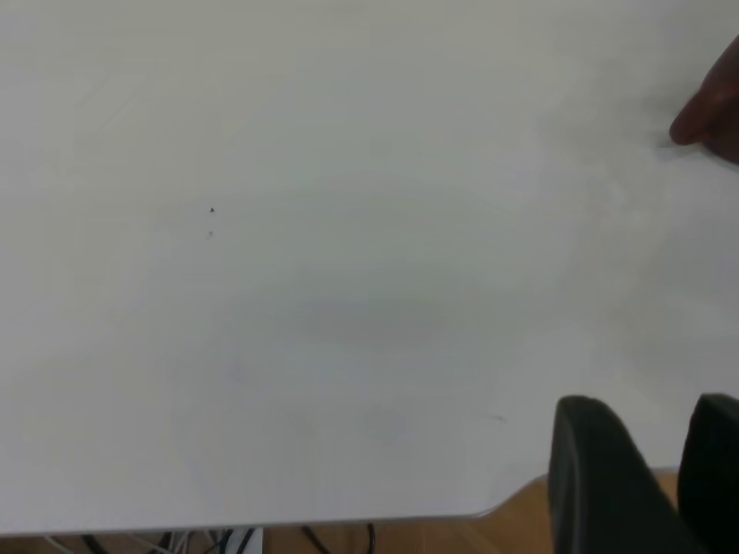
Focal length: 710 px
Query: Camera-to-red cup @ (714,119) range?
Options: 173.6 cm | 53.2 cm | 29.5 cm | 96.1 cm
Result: 53.2 cm
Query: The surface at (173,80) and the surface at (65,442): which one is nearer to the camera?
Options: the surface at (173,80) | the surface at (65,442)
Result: the surface at (65,442)
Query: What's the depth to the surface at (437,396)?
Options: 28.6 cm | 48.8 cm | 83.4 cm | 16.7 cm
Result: 48.8 cm
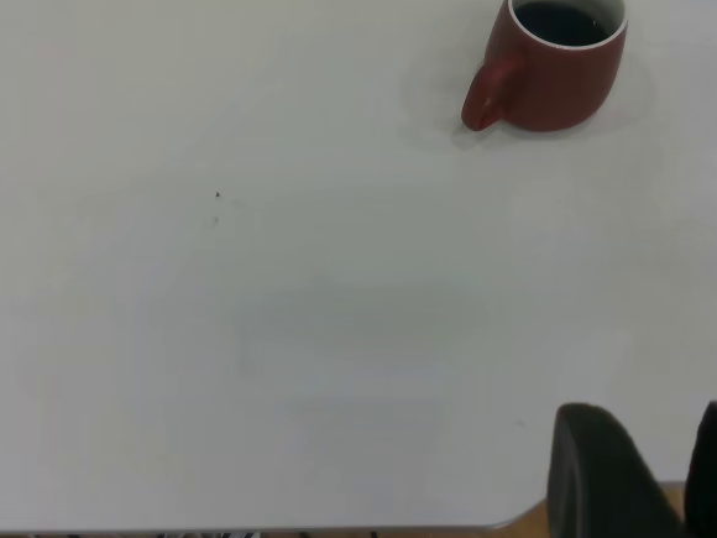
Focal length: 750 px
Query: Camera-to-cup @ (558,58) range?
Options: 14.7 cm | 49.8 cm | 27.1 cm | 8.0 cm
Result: 49.8 cm
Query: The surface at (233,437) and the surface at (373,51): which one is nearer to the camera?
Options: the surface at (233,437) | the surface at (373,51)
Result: the surface at (233,437)
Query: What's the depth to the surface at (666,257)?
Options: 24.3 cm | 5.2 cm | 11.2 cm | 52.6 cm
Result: 52.6 cm
